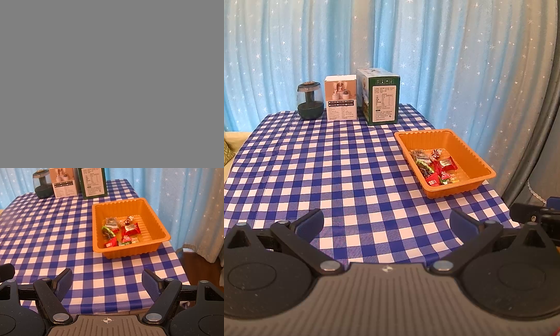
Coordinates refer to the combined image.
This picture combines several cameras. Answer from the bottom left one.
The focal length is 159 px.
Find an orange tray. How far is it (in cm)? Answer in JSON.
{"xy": [156, 221], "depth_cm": 48.3}
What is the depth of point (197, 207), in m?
1.09
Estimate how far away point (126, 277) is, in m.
0.41
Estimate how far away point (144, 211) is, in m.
0.58
